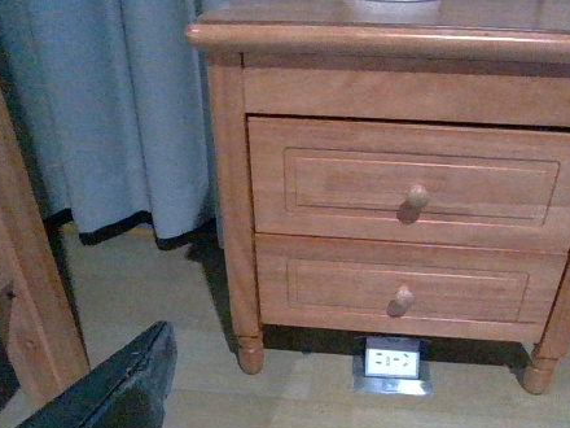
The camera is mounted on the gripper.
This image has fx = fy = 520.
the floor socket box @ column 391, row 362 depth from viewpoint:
29 inches
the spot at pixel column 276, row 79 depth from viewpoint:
20 inches
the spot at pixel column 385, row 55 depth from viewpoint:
19 inches
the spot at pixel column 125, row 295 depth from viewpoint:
36 inches
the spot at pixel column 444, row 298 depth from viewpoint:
24 inches
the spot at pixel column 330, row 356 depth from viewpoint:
31 inches
